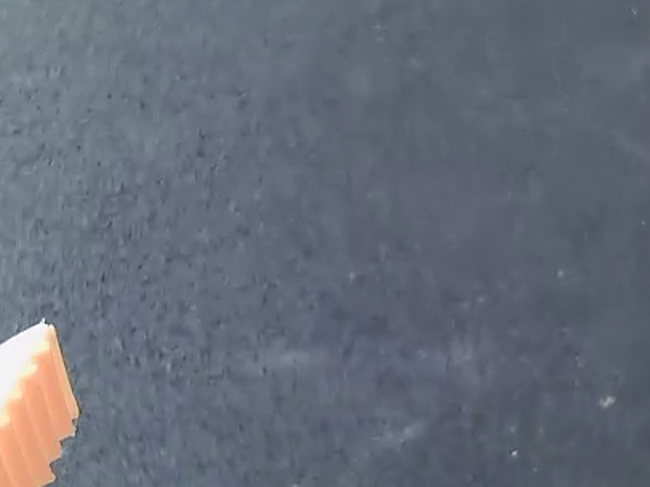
Q: What depth does the camera see the surface at [232, 302] at? (in cm)
A: about 31.1 cm
Q: Estimate how far from the lens the surface at [173, 170] is. (in cm)
A: about 33.4 cm
Q: How far into the scene is the surface at [320, 241], counting from the camera? (in cm)
A: about 31.5 cm
